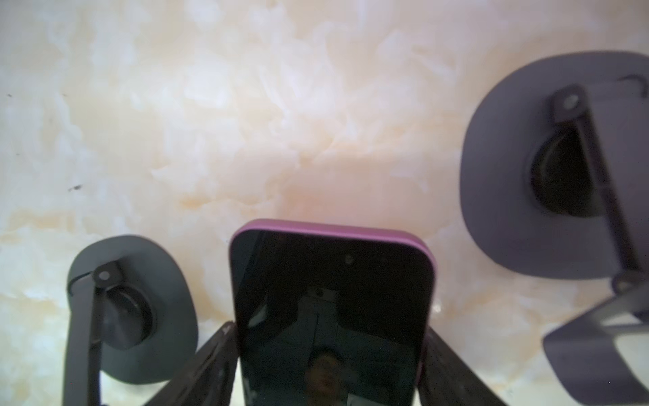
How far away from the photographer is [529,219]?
0.093 m

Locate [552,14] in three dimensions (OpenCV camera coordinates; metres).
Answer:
(0.087, -0.067, 0.086)

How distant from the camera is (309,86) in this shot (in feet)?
0.337

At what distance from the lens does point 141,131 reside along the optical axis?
0.118 meters

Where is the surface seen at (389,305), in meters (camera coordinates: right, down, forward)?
(0.022, 0.031, 0.075)

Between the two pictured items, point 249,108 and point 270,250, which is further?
point 249,108

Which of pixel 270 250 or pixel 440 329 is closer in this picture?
pixel 270 250

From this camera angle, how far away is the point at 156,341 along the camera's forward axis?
0.129 metres

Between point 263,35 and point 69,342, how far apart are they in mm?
162

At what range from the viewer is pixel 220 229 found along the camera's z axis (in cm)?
11.6

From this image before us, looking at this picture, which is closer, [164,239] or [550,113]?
[550,113]

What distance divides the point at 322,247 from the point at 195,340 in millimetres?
104

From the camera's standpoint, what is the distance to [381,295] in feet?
0.244

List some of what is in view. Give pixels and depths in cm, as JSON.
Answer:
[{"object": "dark round-based stand", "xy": [158, 282], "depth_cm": 12.4}, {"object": "grey phone stand", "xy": [520, 218], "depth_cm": 9.3}]

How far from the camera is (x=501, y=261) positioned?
96 millimetres

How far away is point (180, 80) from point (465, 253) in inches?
6.02

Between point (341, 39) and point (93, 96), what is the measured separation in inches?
5.18

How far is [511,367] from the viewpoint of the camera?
10.0 centimetres
